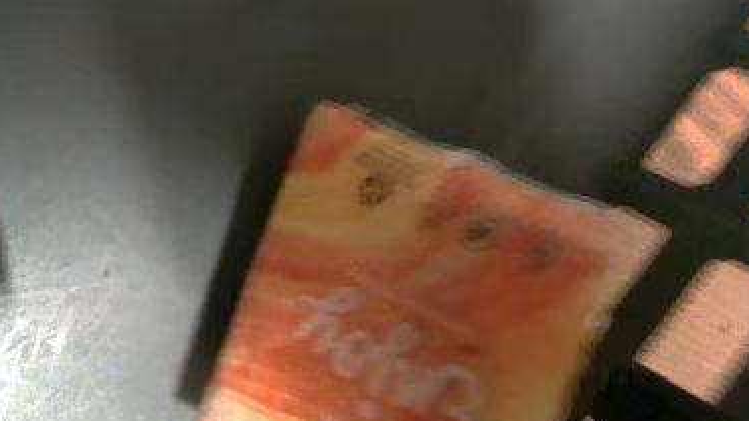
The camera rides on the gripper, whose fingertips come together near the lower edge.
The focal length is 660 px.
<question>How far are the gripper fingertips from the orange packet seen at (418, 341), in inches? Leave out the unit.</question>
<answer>0.8</answer>
